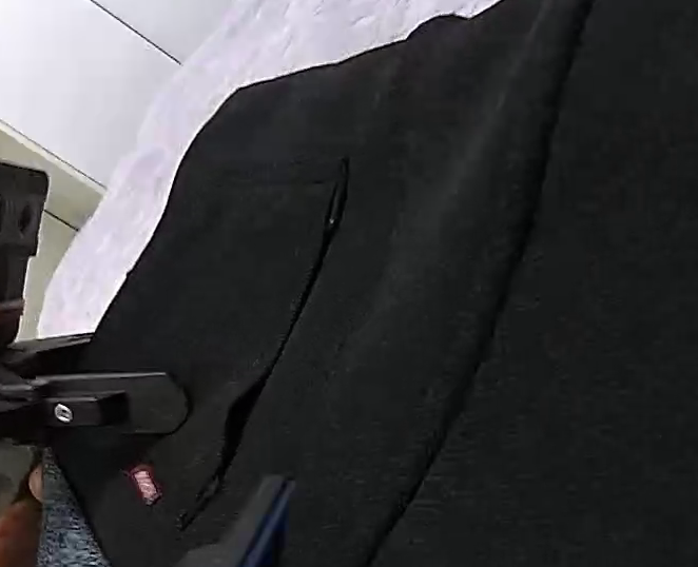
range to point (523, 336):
8.5 cm
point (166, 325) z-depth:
21.9 cm
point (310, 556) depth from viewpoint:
9.1 cm
